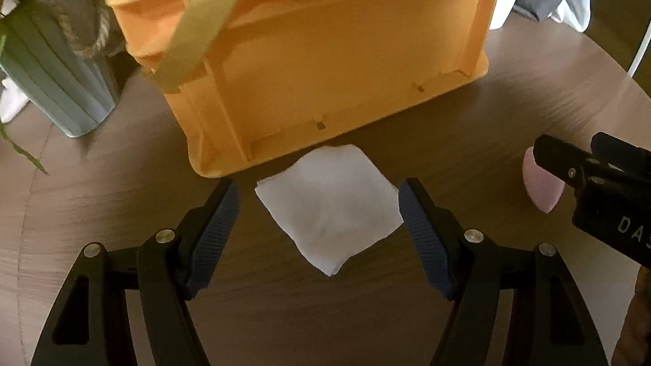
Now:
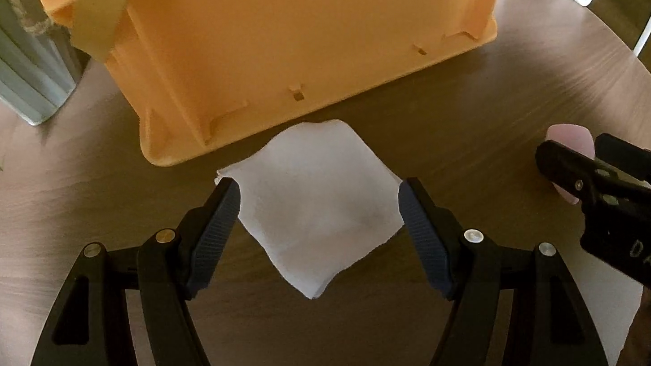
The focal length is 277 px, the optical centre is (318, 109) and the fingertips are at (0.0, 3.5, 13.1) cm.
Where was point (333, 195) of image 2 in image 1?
[346, 202]
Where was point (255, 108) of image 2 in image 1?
[286, 134]
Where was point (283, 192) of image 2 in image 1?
[307, 199]
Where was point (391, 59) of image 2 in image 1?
[395, 96]
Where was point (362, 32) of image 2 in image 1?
[372, 76]
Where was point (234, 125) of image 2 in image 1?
[270, 147]
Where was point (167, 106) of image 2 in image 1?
[218, 130]
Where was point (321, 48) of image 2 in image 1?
[340, 89]
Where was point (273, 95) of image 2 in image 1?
[300, 125]
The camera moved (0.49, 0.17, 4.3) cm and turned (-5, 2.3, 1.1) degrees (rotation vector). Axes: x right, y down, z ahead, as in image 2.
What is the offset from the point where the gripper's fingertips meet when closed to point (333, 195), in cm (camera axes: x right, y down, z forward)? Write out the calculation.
Same point in image 1: (346, 202)
Lens distortion: too large to triangulate
Depth ~ 12.7 cm
Right of the camera ~ 0.7 cm
Down from the camera ~ 4.1 cm
From the fingertips = (right, down, depth) - fingertips = (0.7, 4.1, 12.7) - (0.0, 3.5, 13.1) = (0.7, 0.6, -0.4) cm
Between the fingers? yes
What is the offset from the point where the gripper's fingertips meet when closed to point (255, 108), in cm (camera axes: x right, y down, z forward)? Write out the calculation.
Same point in image 1: (286, 134)
Lens distortion: small
Corrected for the turn = (286, 134) rotated by (5, -2.3, -1.1) degrees = (275, 111)
Parallax in x = 275 - 255 = 20 px
Pixels from centre = 275 - 318 = -43 px
Depth = (focal length * move right - pixels from centre * move ahead) / parallax = (277 * 0.49 - (-43) * 4.3) / 20 = (135.73 - (-184.9)) / 20 = 320.63 / 20 = 16.0 cm
Right of the camera = (x - centre x) * depth / focal length = (255 - 318) * 16.0 / 277 = -3.6 cm
Down from the camera = (y - centre y) * depth / focal length = (108 - 109) * 16.0 / 277 = -0.1 cm
From the fingertips = (right, down, depth) - fingertips = (-3.6, -0.1, 16.0) - (0.0, 3.5, 13.1) = (-3.6, -3.6, 2.9) cm
Between the fingers? no
